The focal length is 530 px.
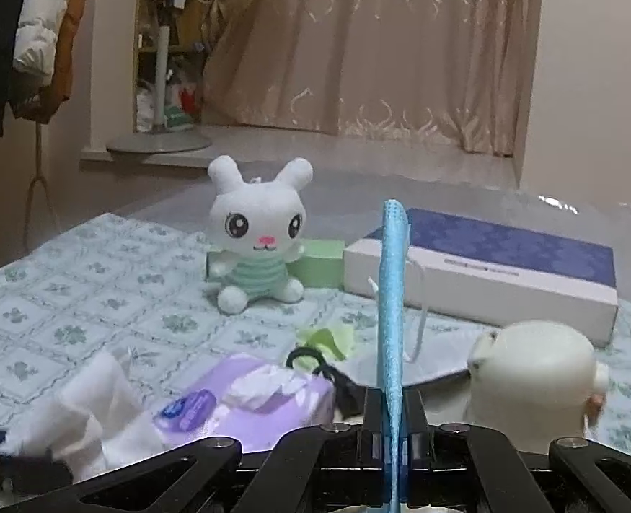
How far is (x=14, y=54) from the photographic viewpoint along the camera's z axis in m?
0.991

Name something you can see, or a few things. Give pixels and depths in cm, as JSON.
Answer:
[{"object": "light blue face mask", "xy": [391, 309], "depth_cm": 15.4}]

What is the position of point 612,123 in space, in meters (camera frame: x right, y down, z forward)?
(0.765, -0.360, 1.229)

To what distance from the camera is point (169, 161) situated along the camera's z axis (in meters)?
1.669

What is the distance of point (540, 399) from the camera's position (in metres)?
0.215

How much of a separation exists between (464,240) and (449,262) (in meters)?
0.108

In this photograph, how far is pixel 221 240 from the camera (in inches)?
24.54

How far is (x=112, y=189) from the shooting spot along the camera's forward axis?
1.755 m

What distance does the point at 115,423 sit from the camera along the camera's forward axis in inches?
9.65

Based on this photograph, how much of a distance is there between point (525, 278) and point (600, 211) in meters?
0.719

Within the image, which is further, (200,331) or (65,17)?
(65,17)

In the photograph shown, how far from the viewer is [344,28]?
208.2 centimetres

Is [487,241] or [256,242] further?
[487,241]

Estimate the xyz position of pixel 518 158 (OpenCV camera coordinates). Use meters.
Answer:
(0.588, -0.292, 1.484)

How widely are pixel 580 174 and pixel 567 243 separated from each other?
0.646 metres

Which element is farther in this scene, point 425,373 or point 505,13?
point 505,13

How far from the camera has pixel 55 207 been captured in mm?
1690

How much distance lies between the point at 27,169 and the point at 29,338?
1.234m
